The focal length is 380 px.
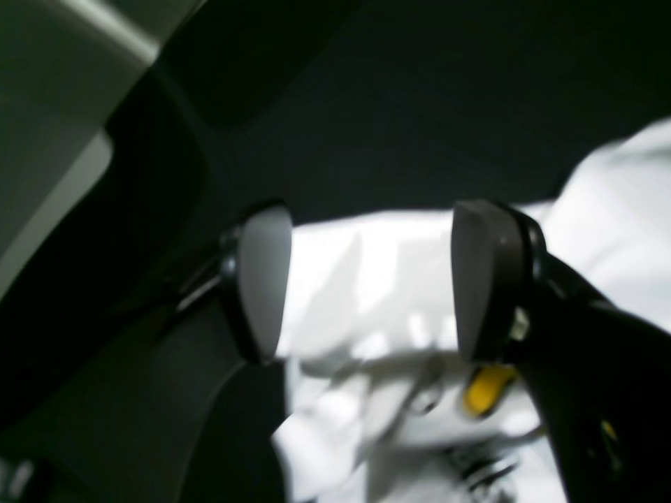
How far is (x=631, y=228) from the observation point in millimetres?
198

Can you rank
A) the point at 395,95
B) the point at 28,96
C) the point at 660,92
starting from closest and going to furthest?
the point at 660,92, the point at 395,95, the point at 28,96

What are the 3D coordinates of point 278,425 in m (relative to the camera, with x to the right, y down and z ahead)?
(-0.042, 0.133, 0.294)

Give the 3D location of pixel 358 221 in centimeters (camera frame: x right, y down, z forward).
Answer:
(2.0, -2.4, 30.4)

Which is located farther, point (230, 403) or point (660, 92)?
point (230, 403)

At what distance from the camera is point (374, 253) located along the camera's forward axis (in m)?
0.289

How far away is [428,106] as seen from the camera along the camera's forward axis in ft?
0.978

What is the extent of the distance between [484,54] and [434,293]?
0.628 ft

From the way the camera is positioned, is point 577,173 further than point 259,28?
No

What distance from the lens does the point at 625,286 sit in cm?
19.1

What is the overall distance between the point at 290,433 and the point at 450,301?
15.1 cm

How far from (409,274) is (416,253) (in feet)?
0.053

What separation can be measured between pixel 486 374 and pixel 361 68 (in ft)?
0.904

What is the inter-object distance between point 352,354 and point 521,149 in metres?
0.188

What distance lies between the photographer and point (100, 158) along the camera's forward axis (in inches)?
19.49

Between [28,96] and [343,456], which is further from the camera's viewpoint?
[28,96]

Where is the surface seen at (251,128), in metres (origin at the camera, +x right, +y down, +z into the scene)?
(-0.080, -0.120, 0.385)

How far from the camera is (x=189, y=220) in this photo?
0.397 meters

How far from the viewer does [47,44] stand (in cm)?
41.7

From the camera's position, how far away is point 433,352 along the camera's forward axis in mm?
245

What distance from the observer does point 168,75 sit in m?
0.465

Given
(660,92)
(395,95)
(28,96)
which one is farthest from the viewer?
(28,96)

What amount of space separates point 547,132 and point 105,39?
462 mm
